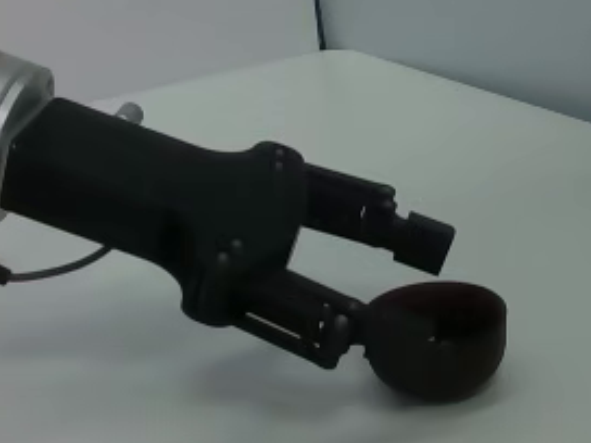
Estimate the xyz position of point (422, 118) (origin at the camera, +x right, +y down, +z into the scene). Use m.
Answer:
(0.075, -0.061, 0.775)

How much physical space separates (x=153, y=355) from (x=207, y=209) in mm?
114

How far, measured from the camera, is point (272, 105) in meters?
0.84

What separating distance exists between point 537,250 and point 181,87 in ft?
1.27

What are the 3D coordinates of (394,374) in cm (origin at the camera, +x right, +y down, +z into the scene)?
(3.3, 5.2, 44.2)

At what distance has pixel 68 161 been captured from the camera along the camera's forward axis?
1.382 feet

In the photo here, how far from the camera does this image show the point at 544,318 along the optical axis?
50.6 centimetres

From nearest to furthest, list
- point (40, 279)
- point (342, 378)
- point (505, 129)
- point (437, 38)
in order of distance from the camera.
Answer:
1. point (342, 378)
2. point (40, 279)
3. point (505, 129)
4. point (437, 38)

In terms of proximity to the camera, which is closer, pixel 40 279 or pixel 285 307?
pixel 285 307

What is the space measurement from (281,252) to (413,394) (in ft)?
0.23

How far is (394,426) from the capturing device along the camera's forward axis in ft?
1.45

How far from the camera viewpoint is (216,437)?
44.8 centimetres

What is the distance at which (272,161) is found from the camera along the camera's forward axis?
1.396 ft

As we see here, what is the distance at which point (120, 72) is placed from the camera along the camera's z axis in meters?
0.89

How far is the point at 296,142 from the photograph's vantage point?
2.486 feet

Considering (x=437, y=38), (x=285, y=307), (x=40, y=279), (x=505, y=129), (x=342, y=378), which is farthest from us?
(x=437, y=38)

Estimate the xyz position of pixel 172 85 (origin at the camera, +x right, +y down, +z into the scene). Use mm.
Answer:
(-84, -93, 906)

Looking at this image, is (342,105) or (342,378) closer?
(342,378)

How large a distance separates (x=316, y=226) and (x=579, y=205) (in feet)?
0.64

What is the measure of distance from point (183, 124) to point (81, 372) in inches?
13.02

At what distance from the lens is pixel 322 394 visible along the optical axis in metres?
0.47

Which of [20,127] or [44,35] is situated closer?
[20,127]

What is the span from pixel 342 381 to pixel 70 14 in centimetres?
46.2
